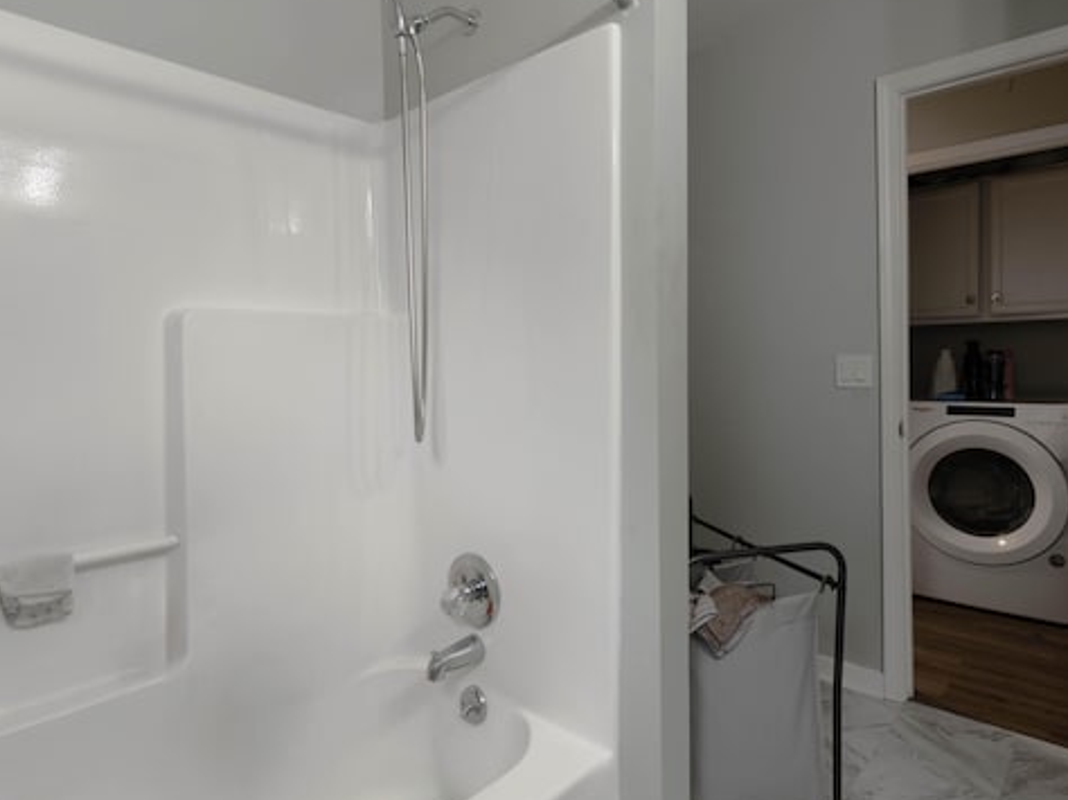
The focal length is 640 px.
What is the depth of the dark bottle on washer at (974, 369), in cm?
328.5
